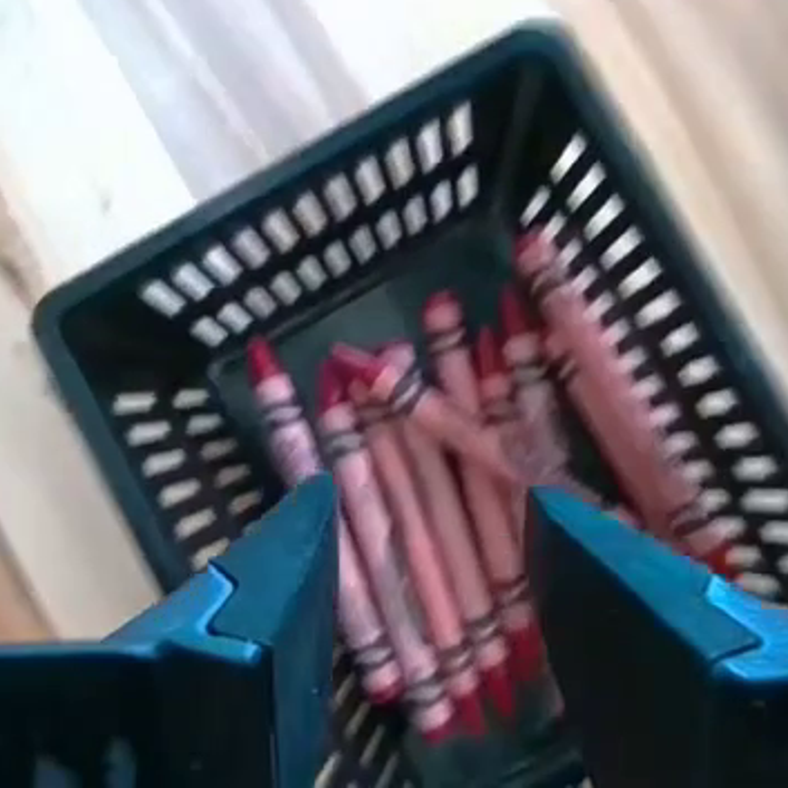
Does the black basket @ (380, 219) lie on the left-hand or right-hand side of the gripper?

My answer: left.

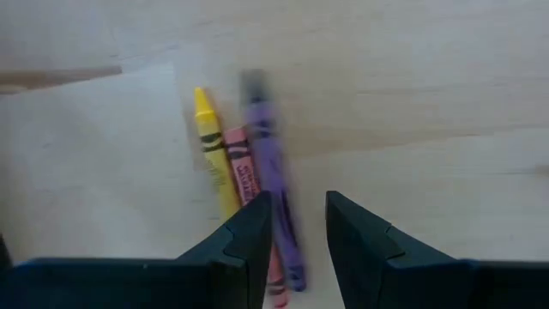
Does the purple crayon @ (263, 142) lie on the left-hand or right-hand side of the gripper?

My answer: left.

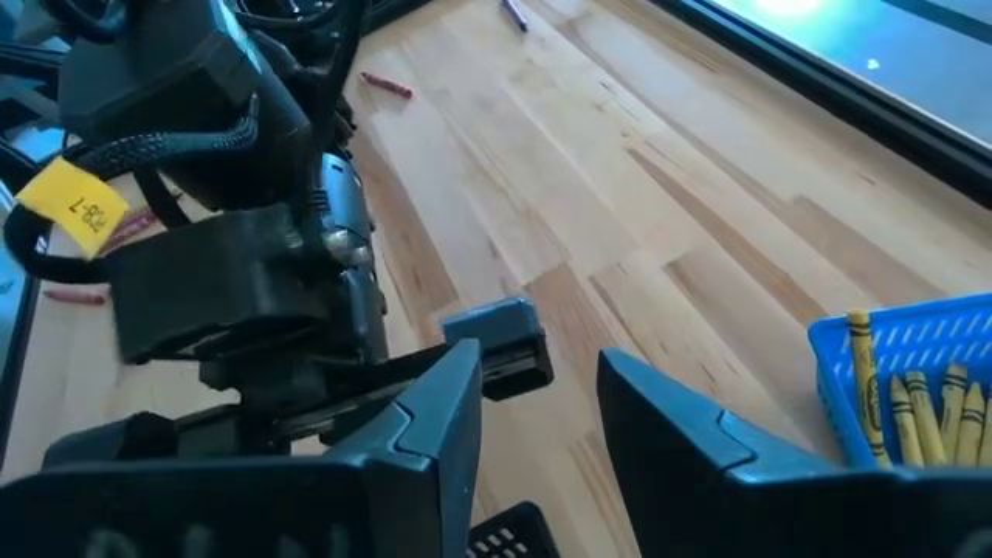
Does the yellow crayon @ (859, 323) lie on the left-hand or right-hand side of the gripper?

My answer: right.

